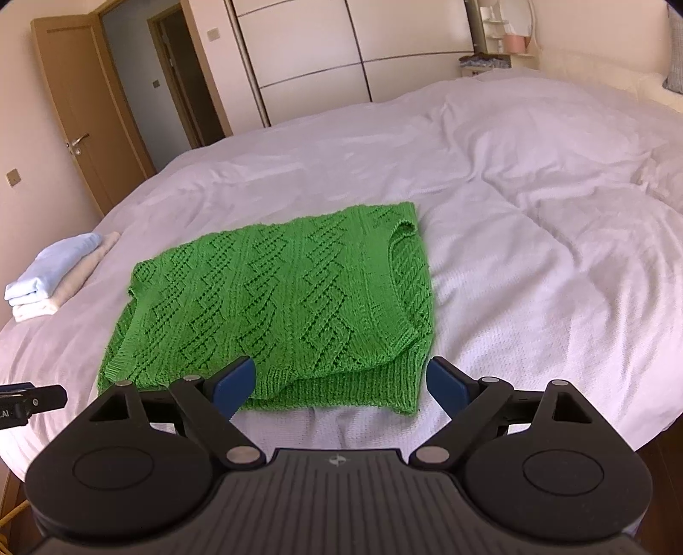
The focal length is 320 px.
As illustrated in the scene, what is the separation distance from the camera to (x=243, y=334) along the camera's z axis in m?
0.277

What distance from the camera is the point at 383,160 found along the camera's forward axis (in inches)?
24.75

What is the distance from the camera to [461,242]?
0.332 m

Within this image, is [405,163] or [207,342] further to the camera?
[405,163]

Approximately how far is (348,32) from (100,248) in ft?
6.758

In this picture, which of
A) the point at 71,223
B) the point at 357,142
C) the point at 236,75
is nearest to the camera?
the point at 357,142

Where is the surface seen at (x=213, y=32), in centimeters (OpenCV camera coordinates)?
(-88.9, -180.5, 154.3)

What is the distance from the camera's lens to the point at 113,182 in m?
1.732

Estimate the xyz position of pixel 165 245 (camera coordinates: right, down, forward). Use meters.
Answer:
(-0.351, -0.091, 0.567)

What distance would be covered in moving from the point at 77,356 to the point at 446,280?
0.500m

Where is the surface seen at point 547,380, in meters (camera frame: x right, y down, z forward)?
(0.162, 0.070, 0.203)

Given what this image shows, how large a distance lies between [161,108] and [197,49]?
144.8 cm

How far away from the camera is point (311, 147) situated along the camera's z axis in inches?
31.76

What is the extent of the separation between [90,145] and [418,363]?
2333 millimetres

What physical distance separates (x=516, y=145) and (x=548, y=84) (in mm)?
441

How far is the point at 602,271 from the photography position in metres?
0.253

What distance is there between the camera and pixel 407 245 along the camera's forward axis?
1.080 feet

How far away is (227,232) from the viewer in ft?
1.378

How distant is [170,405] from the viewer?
0.246ft

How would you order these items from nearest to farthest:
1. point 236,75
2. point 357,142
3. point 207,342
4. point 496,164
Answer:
point 207,342 → point 496,164 → point 357,142 → point 236,75

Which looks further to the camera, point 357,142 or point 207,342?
point 357,142

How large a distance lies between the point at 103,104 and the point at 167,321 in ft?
7.752

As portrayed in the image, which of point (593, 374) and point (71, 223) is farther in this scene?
point (71, 223)
